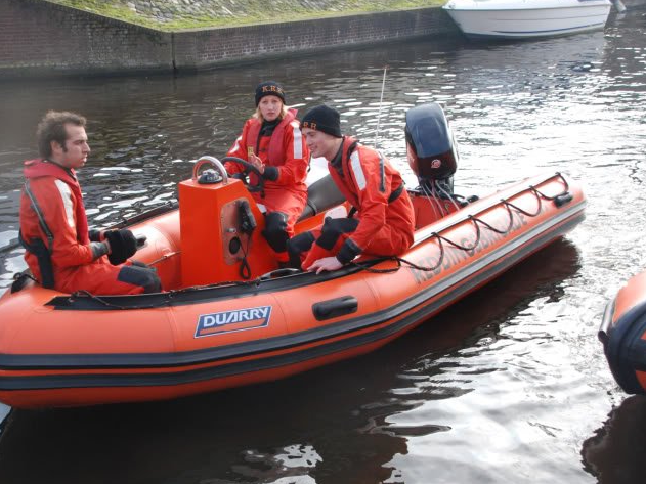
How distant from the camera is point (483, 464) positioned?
440 centimetres

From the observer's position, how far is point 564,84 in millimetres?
15371

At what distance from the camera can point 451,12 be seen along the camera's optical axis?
68.9ft

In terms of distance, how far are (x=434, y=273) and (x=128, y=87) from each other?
1008cm

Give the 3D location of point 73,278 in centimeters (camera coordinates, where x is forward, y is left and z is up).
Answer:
(469, 155, -23)

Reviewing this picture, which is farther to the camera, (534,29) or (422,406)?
(534,29)

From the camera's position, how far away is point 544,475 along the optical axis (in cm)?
432

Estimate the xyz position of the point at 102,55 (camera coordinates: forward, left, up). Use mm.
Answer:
(14877, 4327, 3664)

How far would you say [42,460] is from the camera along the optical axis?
4.40 meters

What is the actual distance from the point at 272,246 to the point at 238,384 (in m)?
1.37

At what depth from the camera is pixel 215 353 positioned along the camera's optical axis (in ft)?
15.3

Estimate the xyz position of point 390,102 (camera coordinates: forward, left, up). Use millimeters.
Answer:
(13752, -1206, 2491)

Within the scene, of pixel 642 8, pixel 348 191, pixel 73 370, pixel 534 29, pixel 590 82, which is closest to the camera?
pixel 73 370

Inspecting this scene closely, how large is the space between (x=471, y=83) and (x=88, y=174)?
8.89 m

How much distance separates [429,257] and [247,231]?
4.58 ft

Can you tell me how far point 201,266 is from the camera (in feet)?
18.1

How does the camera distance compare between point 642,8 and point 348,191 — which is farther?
point 642,8

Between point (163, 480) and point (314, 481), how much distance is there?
33.5 inches

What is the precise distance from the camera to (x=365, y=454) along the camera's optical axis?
14.8 feet

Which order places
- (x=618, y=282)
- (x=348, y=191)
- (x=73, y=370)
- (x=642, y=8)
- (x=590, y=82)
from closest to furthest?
1. (x=73, y=370)
2. (x=348, y=191)
3. (x=618, y=282)
4. (x=590, y=82)
5. (x=642, y=8)

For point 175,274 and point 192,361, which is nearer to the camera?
point 192,361

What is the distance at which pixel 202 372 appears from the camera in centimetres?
465

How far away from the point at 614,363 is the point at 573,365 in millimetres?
997
